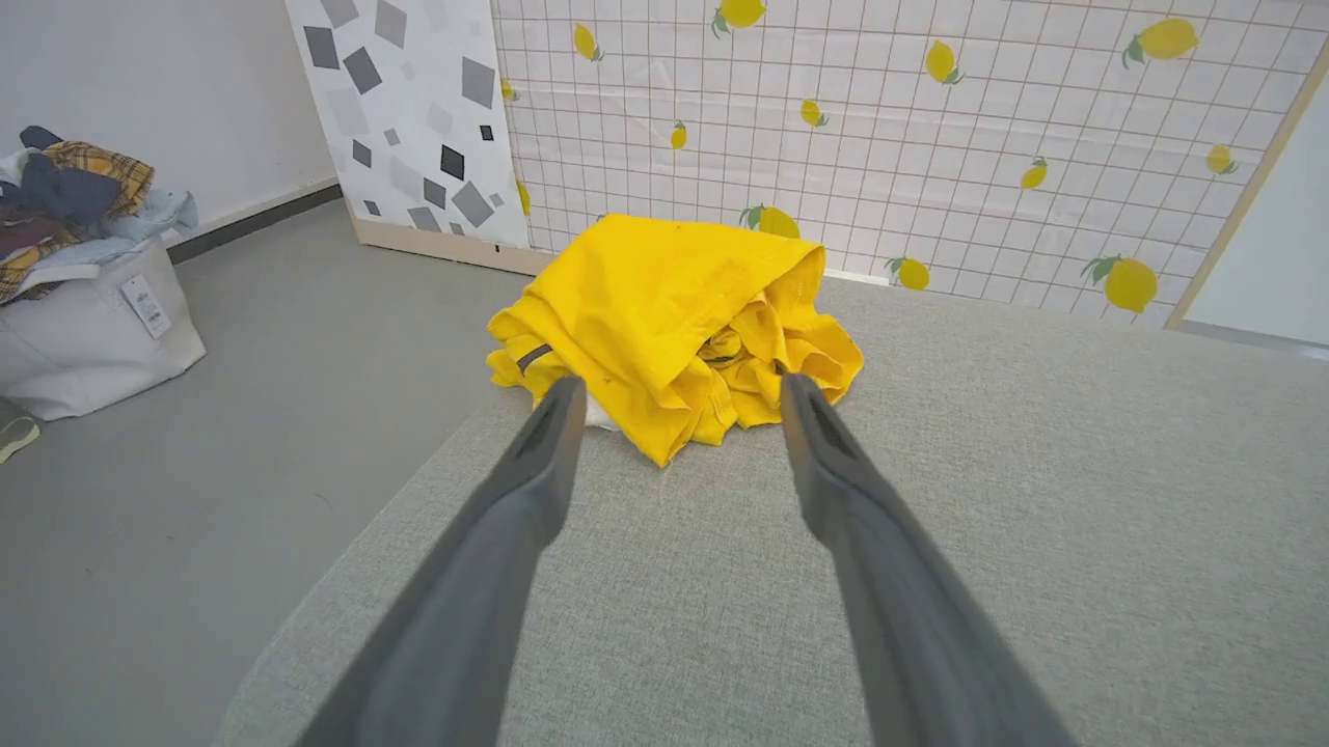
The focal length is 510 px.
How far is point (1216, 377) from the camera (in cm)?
34.9
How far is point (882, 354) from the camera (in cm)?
37.3
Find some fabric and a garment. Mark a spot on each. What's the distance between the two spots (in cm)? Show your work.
Fabric: pixel (667, 309), depth ≈ 28.7 cm
Garment: pixel (131, 169), depth ≈ 83.2 cm
Difference in the image plane ≈ 96.1 cm
Depth difference = 83.2 − 28.7 = 54.5 cm
Total distance = √(difference in the image plane² + depth difference²) = √(96.1² + 54.5²) = 110.5 cm
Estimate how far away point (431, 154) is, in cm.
116.2
